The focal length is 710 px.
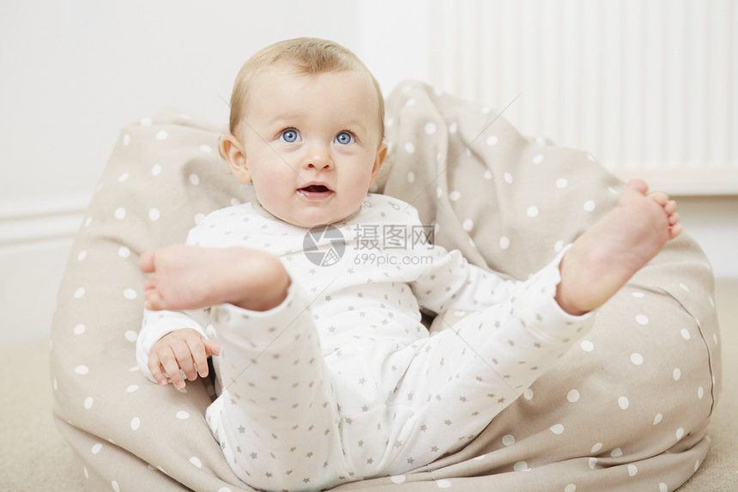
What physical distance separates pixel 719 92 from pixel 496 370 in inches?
57.8

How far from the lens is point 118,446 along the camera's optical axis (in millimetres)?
798

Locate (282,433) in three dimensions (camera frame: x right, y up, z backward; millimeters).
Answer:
(-76, -165, -629)

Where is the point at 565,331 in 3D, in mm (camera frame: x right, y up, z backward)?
(164, -72, -595)

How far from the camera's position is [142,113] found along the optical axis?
1669 mm

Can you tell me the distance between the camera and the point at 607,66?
5.96 ft

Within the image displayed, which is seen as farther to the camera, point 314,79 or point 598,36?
point 598,36

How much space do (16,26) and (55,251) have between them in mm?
486

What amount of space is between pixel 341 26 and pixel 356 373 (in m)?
1.41

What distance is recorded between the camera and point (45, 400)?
1.21 meters

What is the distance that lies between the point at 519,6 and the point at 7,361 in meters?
1.44

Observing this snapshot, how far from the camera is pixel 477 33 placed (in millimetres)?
1855

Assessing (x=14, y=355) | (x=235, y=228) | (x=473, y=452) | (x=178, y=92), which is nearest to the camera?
(x=473, y=452)

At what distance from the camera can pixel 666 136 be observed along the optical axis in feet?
6.04

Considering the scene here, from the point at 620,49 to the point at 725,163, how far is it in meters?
0.40

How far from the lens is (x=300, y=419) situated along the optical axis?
0.62m

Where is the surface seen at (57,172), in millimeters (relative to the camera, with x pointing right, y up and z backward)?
(-695, 164, -1588)

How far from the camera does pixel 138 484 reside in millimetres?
752

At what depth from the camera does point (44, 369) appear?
4.47ft

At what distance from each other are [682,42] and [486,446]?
1413 mm

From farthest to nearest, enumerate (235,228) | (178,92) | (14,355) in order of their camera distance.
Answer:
(178,92)
(14,355)
(235,228)

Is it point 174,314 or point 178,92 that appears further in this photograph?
point 178,92

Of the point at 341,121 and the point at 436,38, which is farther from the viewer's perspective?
the point at 436,38
